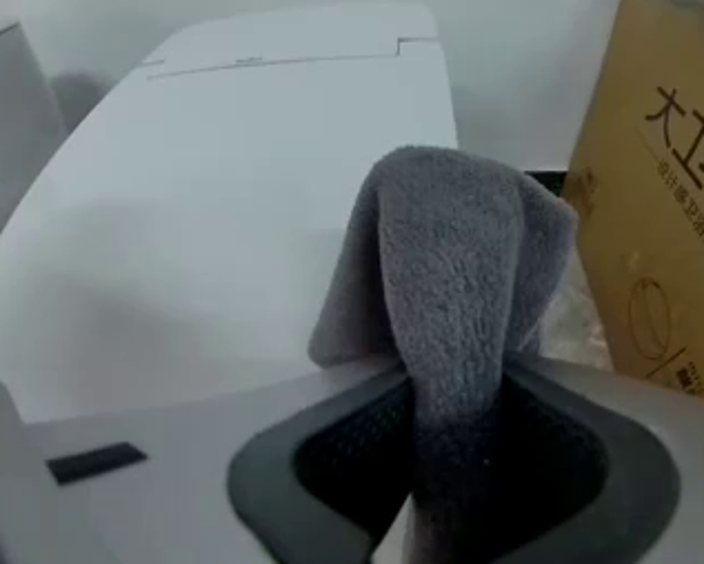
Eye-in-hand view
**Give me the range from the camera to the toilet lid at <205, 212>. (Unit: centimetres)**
21.8 cm

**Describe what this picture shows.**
A gripper holds a fuzzy grey cloth in front of a smooth white toilet, with a brown box with Chinese writing standing on the right.

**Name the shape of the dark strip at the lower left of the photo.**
a slim rectangle

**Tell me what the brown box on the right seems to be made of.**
cardboard

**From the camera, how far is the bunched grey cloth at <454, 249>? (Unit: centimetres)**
9.2 cm

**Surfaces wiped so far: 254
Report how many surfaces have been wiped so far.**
254 surfaces

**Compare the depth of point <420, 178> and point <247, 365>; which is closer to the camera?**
point <420, 178>

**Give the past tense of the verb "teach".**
taught

